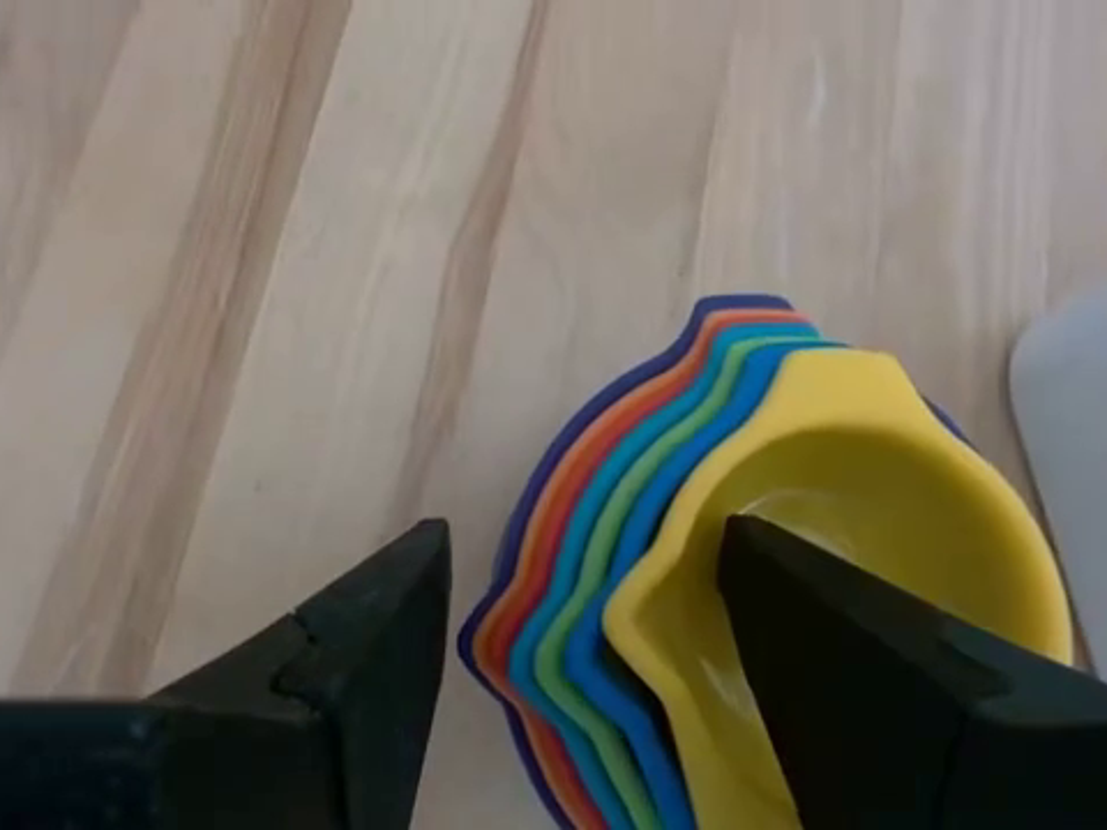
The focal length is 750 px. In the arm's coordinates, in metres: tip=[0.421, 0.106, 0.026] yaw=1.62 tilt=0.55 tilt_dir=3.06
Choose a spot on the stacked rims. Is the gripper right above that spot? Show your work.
Stacked rims: at (545, 635)
Going straight down, the gripper lands at: (585, 545)
Offset right in the picture ≈ -0.007 m
Offset up in the picture ≈ -0.013 m
Picture right, in the arm's axes = (cos(yaw), sin(yaw)) = (cos(1.62), sin(1.62)) = (-0.049, 0.999)
Picture up, in the arm's axes = (-sin(yaw), cos(yaw)) = (-0.999, -0.049)
Move = offset right × picture right + offset up × picture up = -0.007 × (-0.049, 0.999) + (-0.013) × (-0.999, -0.049) = (0.013, -0.006) m
Goal = tip + move = (0.421, 0.106) + (0.013, -0.006) = (0.434, 0.100) m
Length of the move = √(0.013² + (-0.006)²) = 0.014 m
Lined up (within 0.02 m)? 0.014 < 0.02, so yes
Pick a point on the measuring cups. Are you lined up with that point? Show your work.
Measuring cups: at (884, 503)
Going straight down, the gripper lands at: (585, 545)
Offset right in the picture ≈ 0.044 m
Offset up in the picture ≈ 0.006 m
Picture right, in the arm's axes = (cos(yaw), sin(yaw)) = (cos(1.62), sin(1.62)) = (-0.049, 0.999)
Picture up, in the arm's axes = (-sin(yaw), cos(yaw)) = (-0.999, -0.049)
Move = offset right × picture right + offset up × picture up = 0.044 × (-0.049, 0.999) + 0.006 × (-0.999, -0.049) = (-0.008, 0.044) m
Goal = tip + move = (0.421, 0.106) + (-0.008, 0.044) = (0.413, 0.150) m
Length of the move = √((-0.008)² + 0.044²) = 0.045 m
Lined up (within 0.02 m)? 0.045 ≥ 0.02, so no
